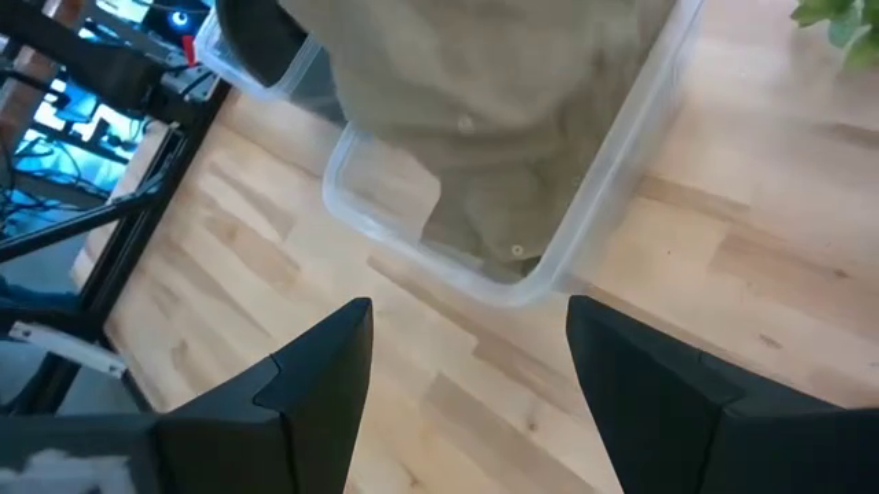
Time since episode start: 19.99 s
(1) Please say whether the bin at x=411, y=206 lies to the right of the robot's hand.
Solution: Nope
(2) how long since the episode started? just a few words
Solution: 19.99 s
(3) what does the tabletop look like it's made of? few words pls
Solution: Light wood
(4) Estimate how much forward motion is left before the fingertips draw even with the bin at x=411, y=206. A rough figure will do. Tell me briefly.
Solution: About 354 mm along the axis.
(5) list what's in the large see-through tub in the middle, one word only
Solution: Cloth
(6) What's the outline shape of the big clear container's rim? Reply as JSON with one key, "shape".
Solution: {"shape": "rounded rectangle"}
